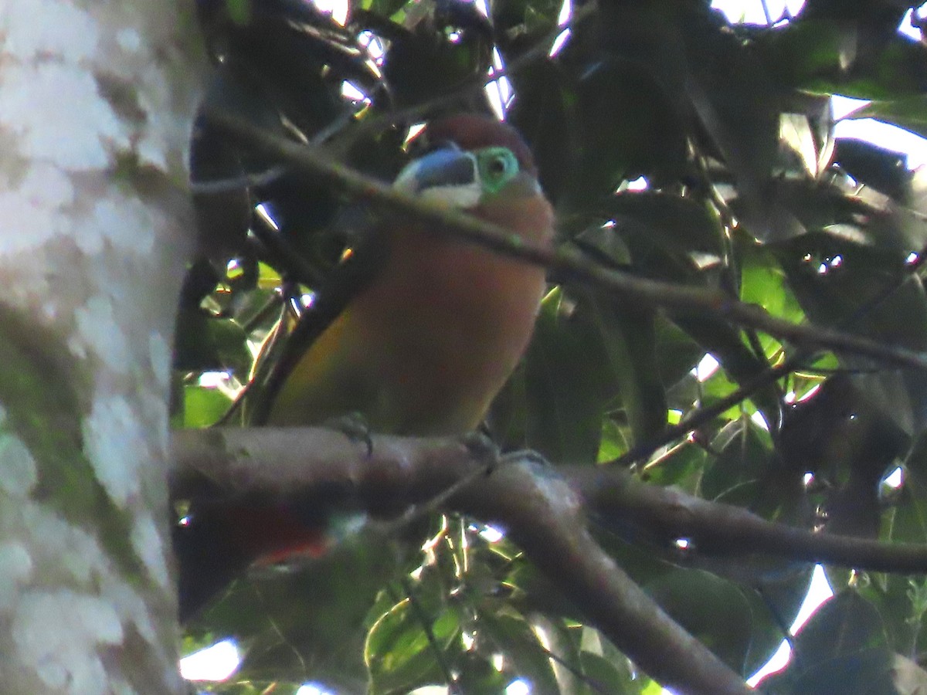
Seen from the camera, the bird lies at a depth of 0.823 m.
